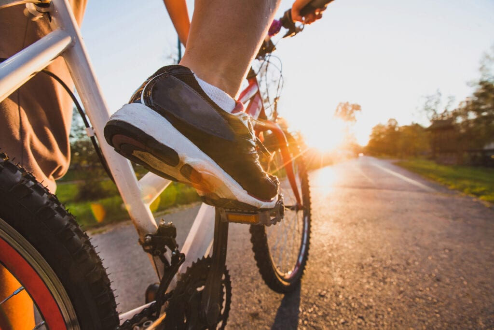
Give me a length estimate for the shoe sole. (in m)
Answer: 0.277 m
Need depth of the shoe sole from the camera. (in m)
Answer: 0.421 m
